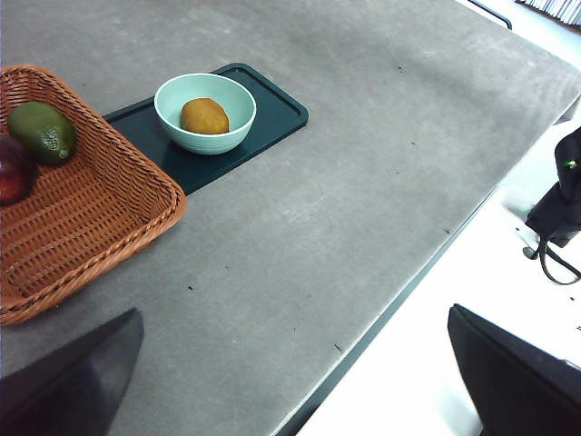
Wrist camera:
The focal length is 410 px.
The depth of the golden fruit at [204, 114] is 50.0 centimeters.
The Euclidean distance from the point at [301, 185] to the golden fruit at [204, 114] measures 14.7 centimeters.
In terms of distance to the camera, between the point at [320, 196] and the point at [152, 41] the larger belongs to the point at [152, 41].
